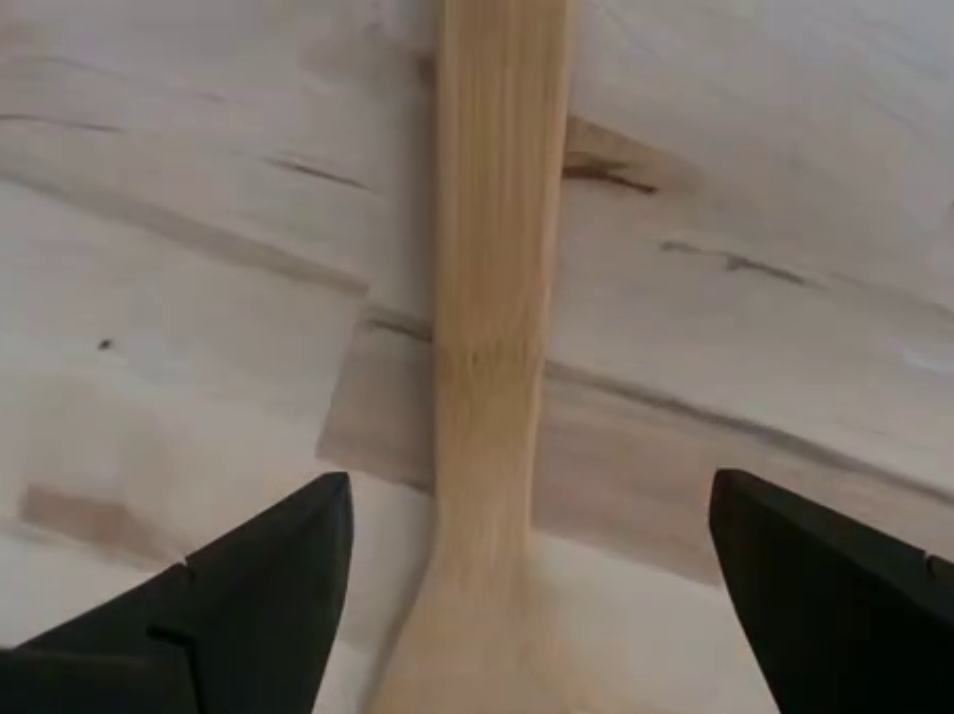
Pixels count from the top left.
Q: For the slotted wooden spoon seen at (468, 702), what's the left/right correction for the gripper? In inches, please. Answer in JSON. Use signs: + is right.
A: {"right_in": -0.5}
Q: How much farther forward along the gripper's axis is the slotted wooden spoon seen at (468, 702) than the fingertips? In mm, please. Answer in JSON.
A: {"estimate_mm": 41}
